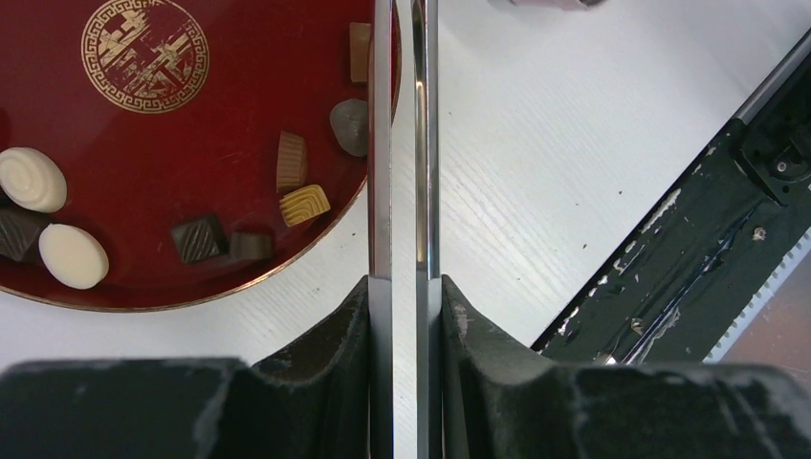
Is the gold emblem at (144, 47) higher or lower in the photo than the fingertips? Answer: higher
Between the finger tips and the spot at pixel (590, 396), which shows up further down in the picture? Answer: the spot at pixel (590, 396)
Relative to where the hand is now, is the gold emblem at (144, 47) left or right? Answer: left
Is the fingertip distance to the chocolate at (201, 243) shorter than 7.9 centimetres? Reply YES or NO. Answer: NO
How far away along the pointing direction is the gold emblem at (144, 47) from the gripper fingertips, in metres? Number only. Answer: 0.162
